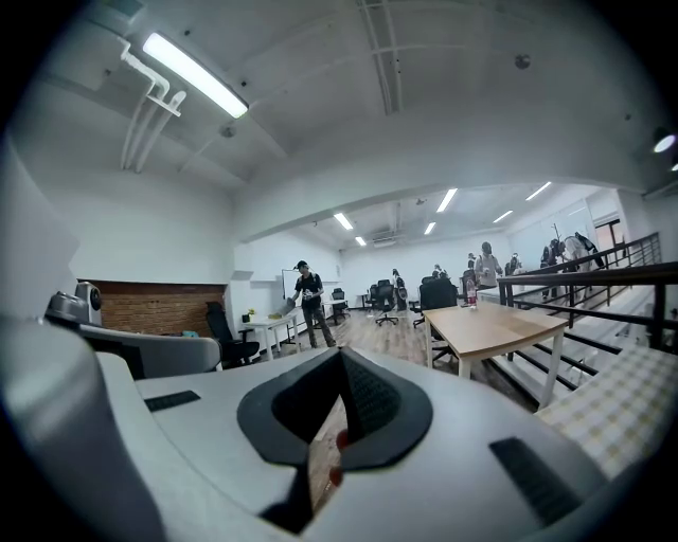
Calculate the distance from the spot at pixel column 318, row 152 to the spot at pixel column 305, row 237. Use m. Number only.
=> 3.17
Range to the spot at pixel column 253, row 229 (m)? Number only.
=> 2.38
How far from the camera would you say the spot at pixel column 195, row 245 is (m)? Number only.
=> 1.93
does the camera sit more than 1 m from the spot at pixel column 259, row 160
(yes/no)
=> yes
